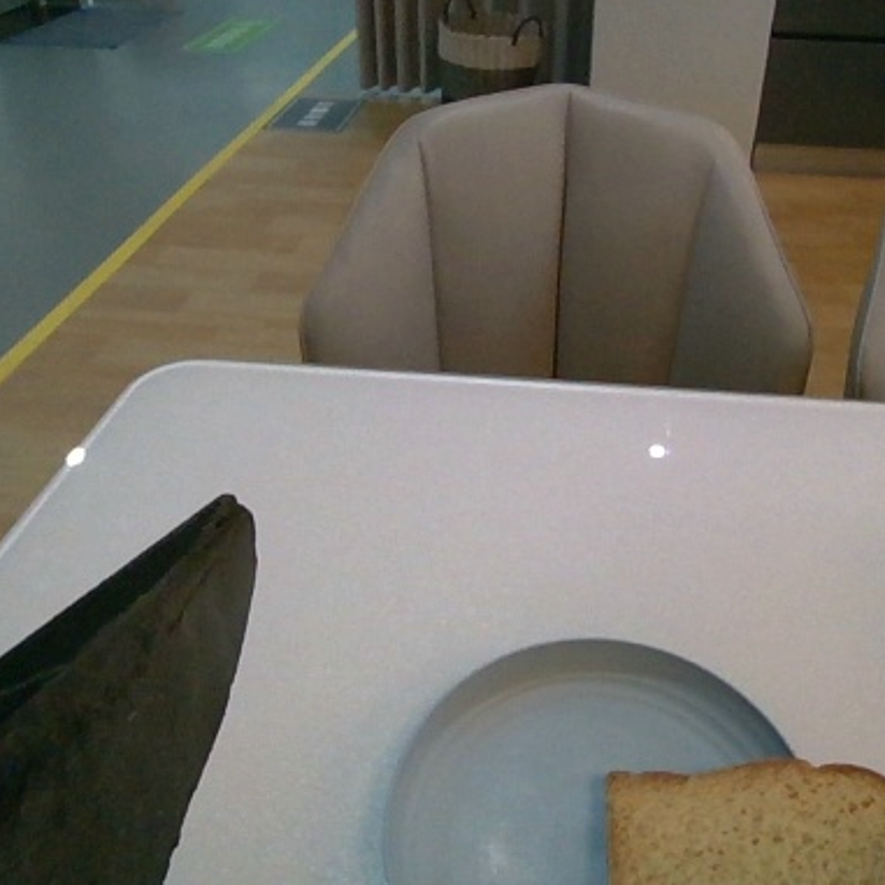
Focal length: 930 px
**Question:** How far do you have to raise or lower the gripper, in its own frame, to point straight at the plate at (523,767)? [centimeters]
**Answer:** Down 34.1 cm

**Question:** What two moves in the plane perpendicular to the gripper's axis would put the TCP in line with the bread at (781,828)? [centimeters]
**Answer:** Right 9.2 cm, then down 30.6 cm

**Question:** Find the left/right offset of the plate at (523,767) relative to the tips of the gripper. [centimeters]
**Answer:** Left 1.9 cm

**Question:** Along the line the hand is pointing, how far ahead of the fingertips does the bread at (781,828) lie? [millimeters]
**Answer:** 158 mm

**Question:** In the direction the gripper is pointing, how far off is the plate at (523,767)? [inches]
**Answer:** 8.3 in

